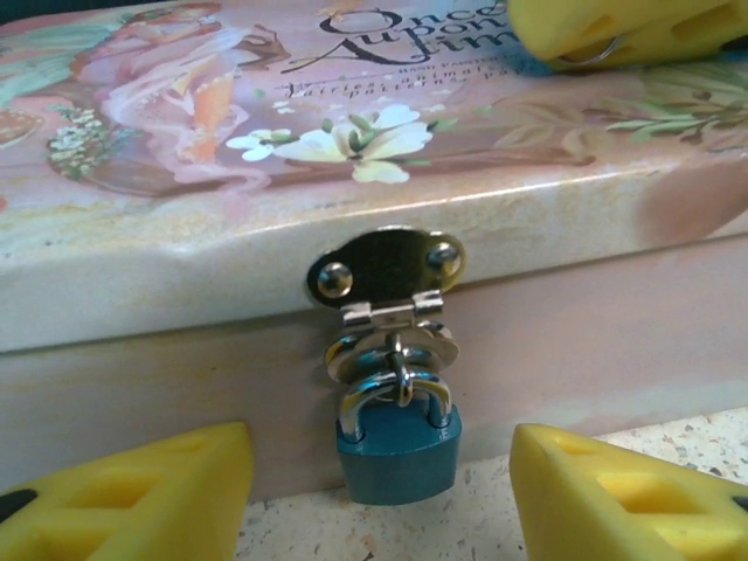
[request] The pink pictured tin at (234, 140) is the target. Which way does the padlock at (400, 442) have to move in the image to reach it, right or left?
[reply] Left
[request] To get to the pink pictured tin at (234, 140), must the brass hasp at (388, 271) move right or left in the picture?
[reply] Left
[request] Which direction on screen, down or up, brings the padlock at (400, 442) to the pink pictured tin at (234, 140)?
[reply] Up
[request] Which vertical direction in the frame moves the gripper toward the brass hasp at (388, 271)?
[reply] Up
